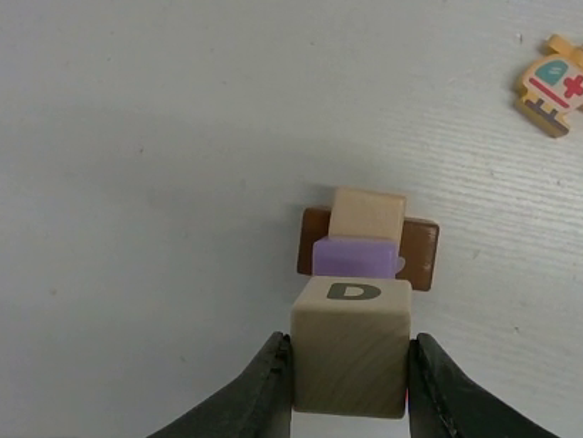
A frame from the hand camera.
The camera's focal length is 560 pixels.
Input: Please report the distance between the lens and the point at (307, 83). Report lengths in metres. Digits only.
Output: 0.271
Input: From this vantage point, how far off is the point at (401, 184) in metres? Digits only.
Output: 0.265
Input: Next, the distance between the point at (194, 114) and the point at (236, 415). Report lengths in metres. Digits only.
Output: 0.213
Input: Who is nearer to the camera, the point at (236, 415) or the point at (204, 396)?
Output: point at (236, 415)
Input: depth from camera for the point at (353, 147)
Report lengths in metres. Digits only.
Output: 0.268
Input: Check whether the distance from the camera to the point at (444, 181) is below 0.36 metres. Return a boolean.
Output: true
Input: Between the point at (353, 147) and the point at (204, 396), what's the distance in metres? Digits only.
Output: 0.147
